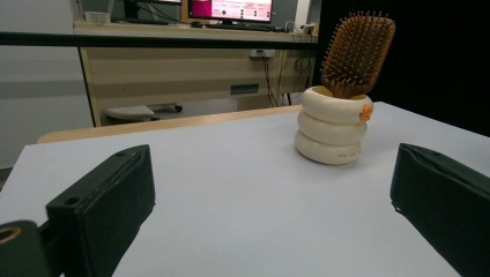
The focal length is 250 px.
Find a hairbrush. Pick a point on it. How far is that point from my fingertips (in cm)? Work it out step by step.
Where the fingertips would meet: pixel (266, 155), depth ≈ 11.4 cm
Hairbrush: pixel (359, 44), depth ≈ 36.3 cm
Forward = object depth − fingertip depth = 36.3 − 11.4 = 24.9 cm
Right of the fingertips ≈ 15.7 cm
Down from the fingertips ≈ -14.5 cm
Distance = √(forward² + right² + down²) = √(24.9² + 15.7² + (-14.5)²) = 32.8 cm
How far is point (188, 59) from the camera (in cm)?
143.1
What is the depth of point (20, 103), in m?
1.114
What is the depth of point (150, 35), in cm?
126.0
